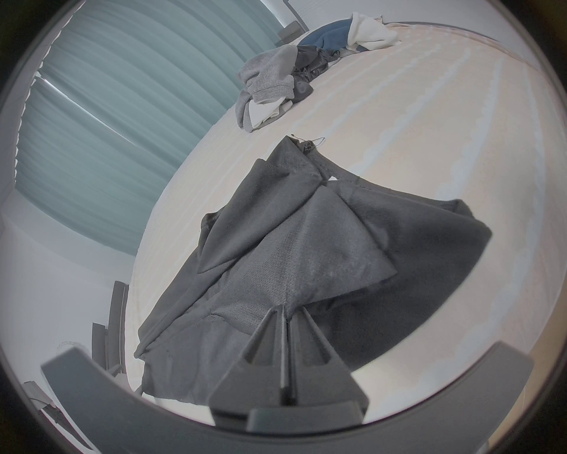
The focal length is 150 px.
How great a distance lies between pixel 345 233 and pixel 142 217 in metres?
2.22

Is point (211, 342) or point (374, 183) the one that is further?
point (211, 342)

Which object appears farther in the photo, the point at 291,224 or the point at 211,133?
the point at 211,133

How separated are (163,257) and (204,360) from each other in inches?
14.70

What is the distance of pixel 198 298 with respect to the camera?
0.586 feet

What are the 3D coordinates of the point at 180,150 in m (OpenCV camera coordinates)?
(-0.987, -0.732, 1.206)

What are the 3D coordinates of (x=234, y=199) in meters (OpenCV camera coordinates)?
(-0.052, -0.030, 0.161)

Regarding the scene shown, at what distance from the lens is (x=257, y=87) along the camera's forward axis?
9.27 inches

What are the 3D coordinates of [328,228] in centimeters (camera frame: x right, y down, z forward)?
(3.1, 0.1, 10.3)

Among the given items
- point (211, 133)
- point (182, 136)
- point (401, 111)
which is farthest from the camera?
point (182, 136)

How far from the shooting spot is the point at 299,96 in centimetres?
25.6

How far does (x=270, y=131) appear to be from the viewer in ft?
0.89

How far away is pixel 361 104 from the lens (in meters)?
0.16

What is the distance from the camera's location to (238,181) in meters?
0.26

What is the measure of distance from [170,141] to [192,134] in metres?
0.22

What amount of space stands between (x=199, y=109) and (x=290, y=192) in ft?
5.02

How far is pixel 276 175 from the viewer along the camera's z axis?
15.3 centimetres

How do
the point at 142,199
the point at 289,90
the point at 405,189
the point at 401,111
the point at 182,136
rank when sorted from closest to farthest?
the point at 405,189, the point at 401,111, the point at 289,90, the point at 182,136, the point at 142,199

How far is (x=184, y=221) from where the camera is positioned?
0.36 metres

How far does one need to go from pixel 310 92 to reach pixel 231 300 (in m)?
0.39

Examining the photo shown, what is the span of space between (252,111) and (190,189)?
321mm

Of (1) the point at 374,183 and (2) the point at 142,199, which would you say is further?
(2) the point at 142,199

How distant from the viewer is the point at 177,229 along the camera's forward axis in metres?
0.38
